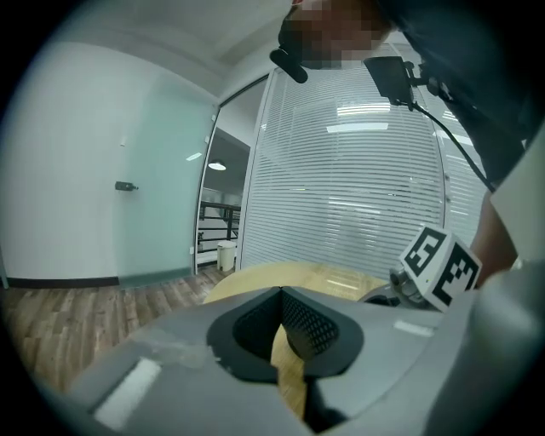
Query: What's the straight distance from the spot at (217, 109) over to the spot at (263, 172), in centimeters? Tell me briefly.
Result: About 163.3 cm.
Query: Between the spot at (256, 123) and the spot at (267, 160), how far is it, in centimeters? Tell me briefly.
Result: About 31.7 cm apart.
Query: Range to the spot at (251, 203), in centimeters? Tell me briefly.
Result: The depth is 82.4 cm.
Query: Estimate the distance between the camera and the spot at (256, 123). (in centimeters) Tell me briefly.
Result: Estimated at 76.6 cm.
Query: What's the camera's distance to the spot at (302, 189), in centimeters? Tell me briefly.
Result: 66.4 cm, roughly.
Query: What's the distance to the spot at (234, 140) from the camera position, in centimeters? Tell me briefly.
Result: The depth is 229.0 cm.
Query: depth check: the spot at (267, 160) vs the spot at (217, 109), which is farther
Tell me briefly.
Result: The spot at (217, 109) is the farther one.
